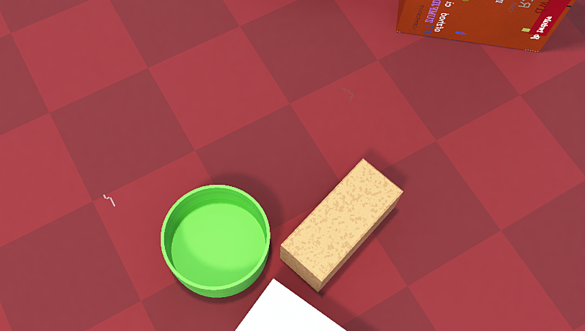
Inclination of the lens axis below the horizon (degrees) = 67
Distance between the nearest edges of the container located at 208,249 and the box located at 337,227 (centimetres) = 0.5
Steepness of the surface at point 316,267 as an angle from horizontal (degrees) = 0
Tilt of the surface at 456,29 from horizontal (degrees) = 90
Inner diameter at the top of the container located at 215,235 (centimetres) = 4.2
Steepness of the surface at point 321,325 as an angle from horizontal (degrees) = 0
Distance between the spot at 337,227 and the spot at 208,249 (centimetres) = 5.8
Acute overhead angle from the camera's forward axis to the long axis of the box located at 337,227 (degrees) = 37
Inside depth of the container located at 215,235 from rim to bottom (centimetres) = 1.8
